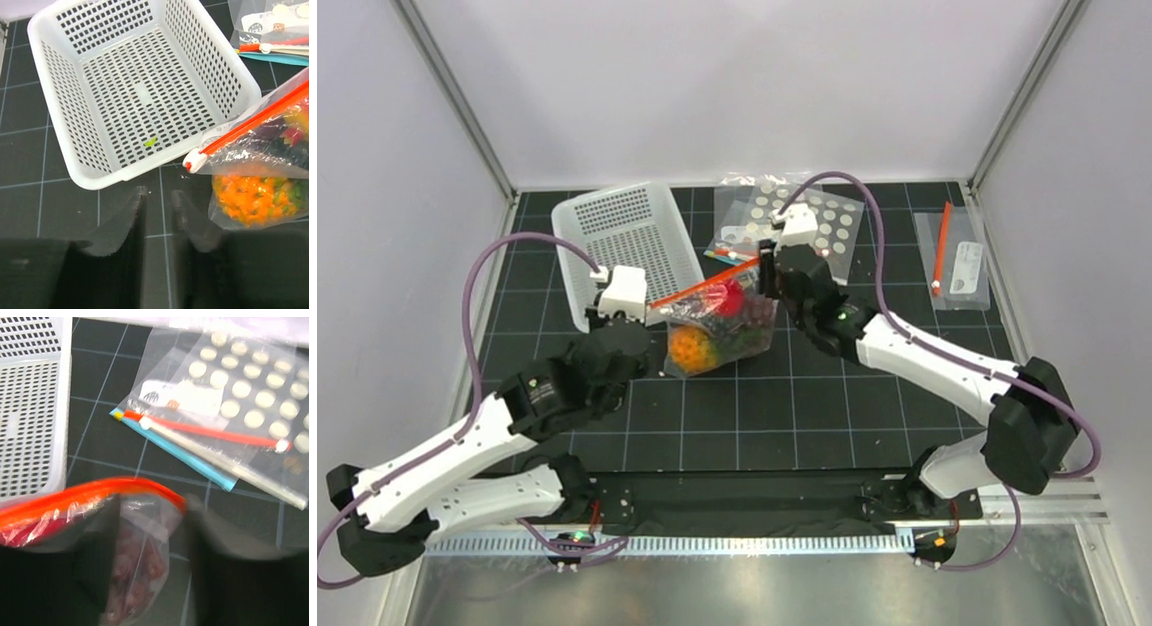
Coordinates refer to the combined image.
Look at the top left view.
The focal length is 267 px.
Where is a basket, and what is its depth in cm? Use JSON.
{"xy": [205, 60], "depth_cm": 42.1}
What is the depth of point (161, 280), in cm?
37.1
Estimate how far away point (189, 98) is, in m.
0.457
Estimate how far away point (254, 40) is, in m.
0.471
